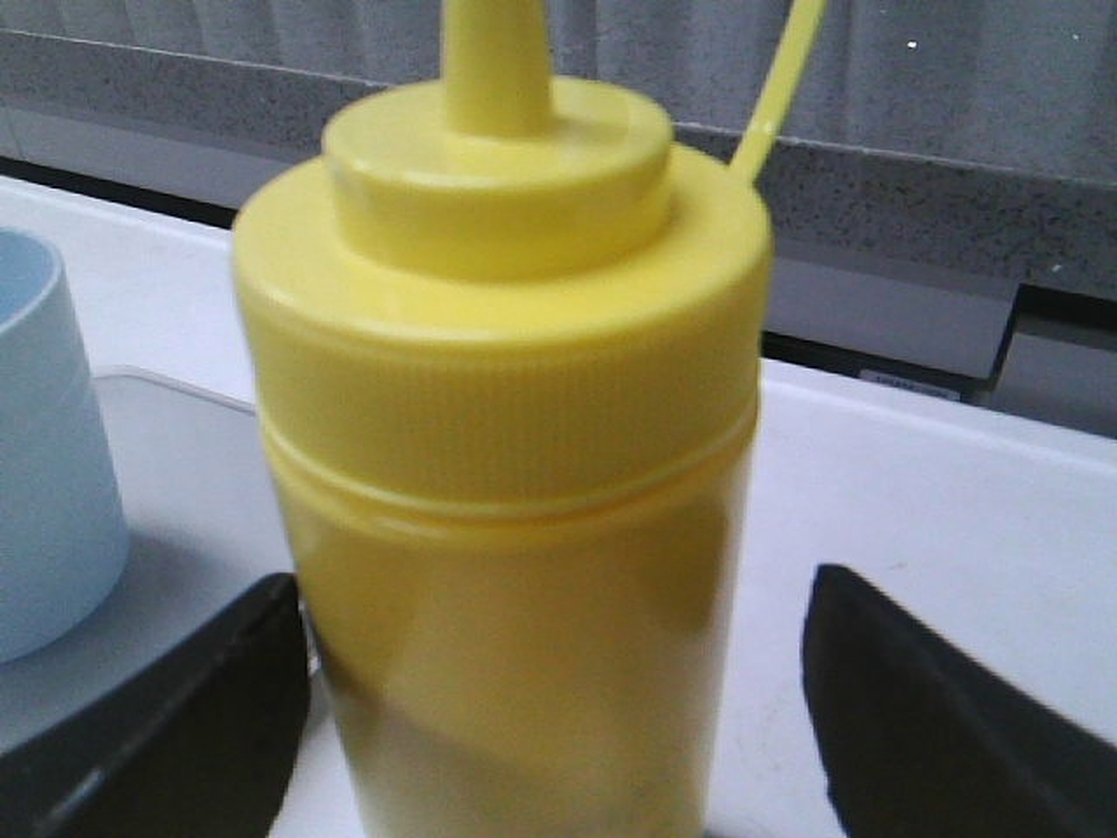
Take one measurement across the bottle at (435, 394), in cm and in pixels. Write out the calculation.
True span ≈ 6.1 cm
Edge pixels: (256, 368), (755, 442)
Span in pixels = √((755 − 256)² + (442 − 368)²) = 504 px
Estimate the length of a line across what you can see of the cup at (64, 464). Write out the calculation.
True span ≈ 8.6 cm
Edge pixels: (64, 271), (64, 634)
Span in pixels = 634 − 271 = 363 px
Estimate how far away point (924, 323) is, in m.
0.347
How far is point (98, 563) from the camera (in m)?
0.207
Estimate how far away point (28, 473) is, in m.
0.178
